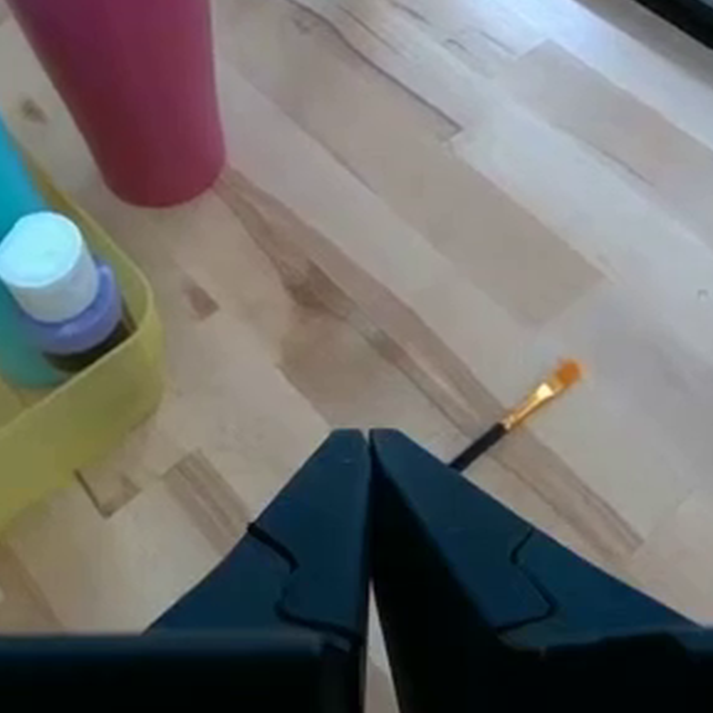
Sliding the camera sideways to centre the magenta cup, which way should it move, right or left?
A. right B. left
B
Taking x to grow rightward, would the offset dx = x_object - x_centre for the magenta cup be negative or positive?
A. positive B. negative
B
